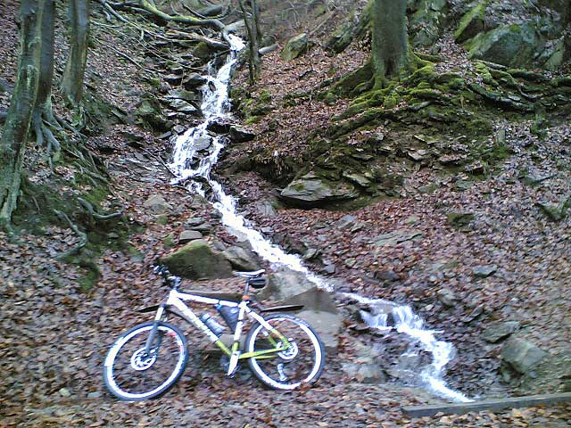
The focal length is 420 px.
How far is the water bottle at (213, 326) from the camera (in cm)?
507.0
